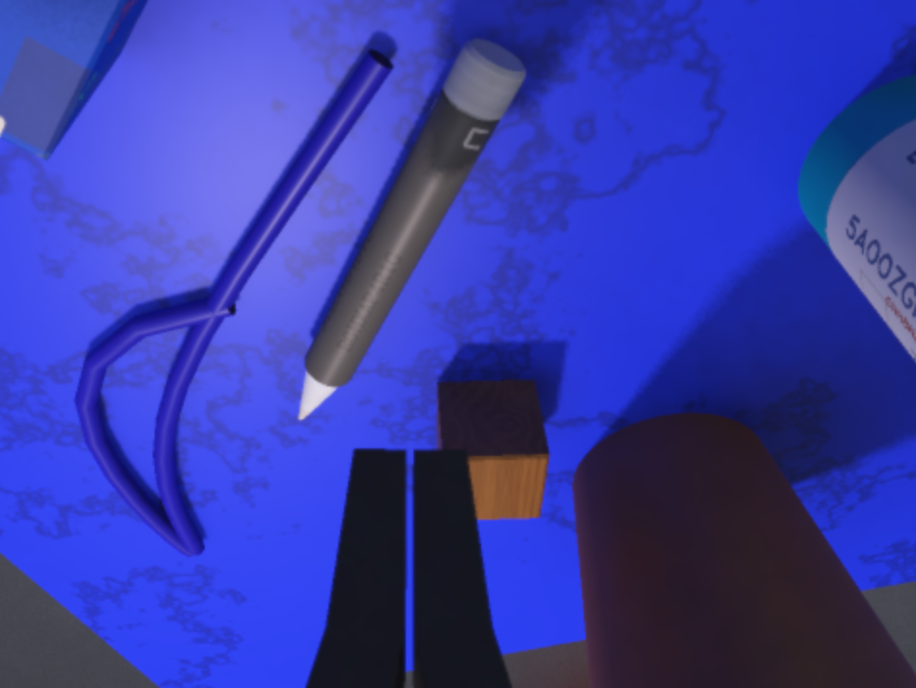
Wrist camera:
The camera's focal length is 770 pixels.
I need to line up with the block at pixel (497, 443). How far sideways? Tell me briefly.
It comes to 2.3 cm right.
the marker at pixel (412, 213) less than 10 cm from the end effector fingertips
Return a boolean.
true
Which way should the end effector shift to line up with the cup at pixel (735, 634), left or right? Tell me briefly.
Right, as far as I can tell.
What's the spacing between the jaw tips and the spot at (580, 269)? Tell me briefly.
Looks like 8.5 cm.
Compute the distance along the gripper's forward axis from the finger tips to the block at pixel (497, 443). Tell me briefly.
Approx. 4.7 cm.
